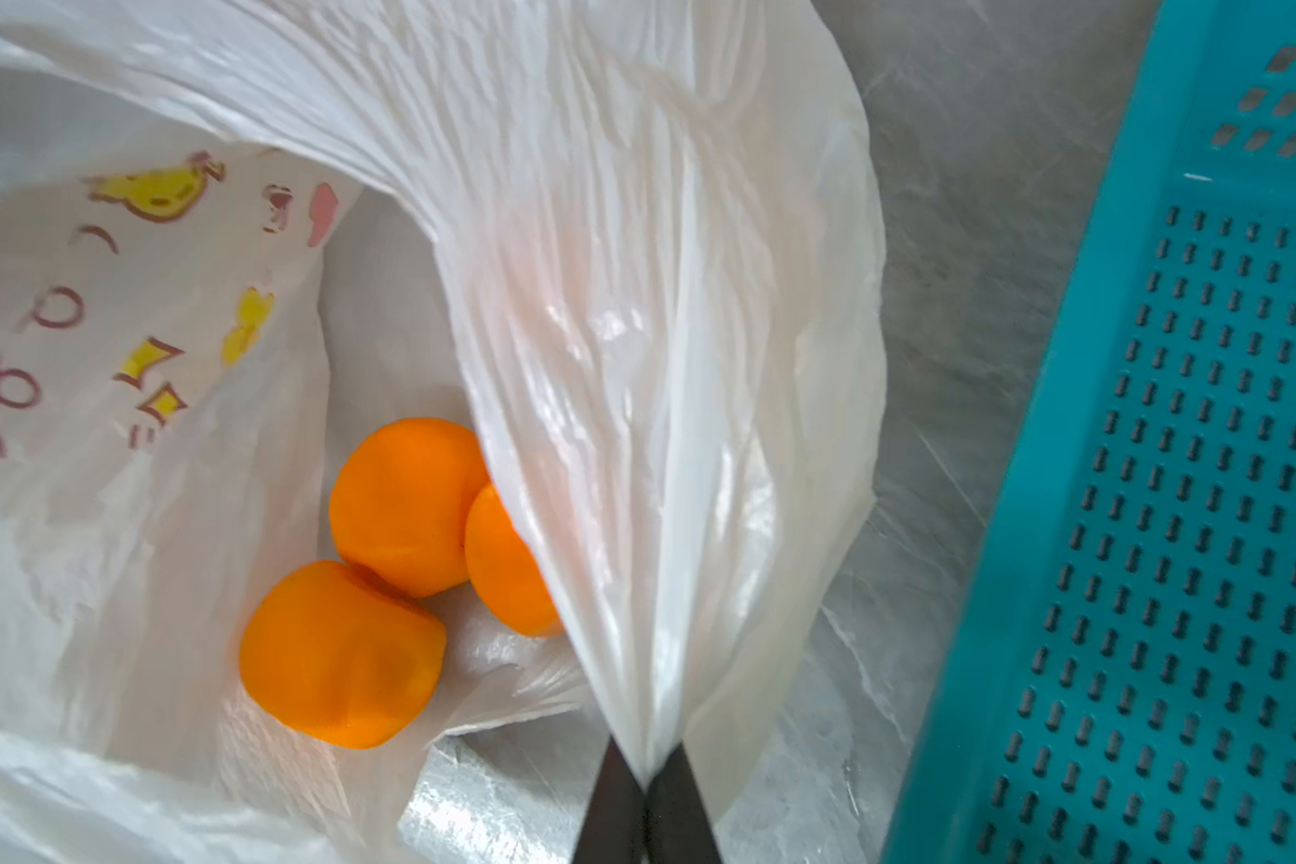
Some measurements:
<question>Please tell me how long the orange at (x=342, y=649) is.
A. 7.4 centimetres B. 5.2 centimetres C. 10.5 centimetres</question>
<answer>A</answer>
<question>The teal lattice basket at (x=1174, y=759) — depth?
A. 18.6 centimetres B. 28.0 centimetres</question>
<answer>A</answer>
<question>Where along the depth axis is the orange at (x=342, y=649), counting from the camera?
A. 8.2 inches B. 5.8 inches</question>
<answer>A</answer>
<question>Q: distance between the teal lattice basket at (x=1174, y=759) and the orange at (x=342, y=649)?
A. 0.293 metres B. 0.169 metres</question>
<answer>A</answer>
